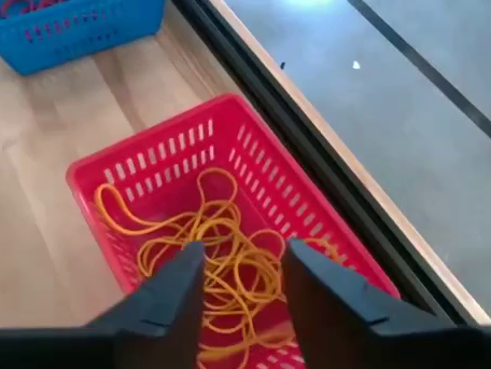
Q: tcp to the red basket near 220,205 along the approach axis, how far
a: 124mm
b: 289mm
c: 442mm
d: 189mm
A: a
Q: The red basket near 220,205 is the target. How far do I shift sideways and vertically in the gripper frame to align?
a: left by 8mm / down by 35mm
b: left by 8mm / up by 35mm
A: a
